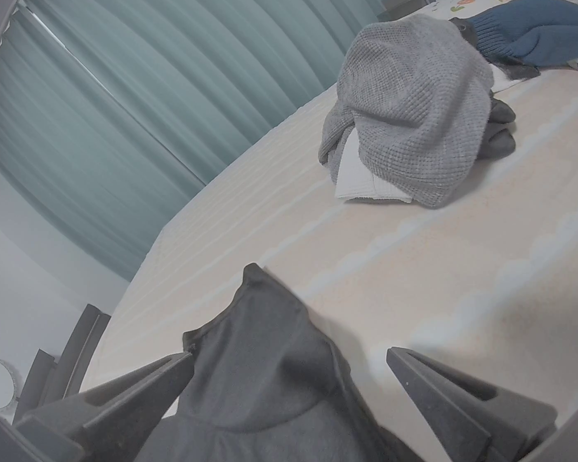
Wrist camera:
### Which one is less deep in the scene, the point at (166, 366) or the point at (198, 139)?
The point at (166, 366).

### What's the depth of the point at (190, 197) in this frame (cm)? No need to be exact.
Approximately 156 cm.

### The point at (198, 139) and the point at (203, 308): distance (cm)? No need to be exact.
Approximately 137 cm.

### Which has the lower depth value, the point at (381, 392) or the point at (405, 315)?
The point at (381, 392).

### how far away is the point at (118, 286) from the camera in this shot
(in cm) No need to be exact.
Approximately 195 cm.

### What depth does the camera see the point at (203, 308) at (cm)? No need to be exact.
Approximately 27 cm.

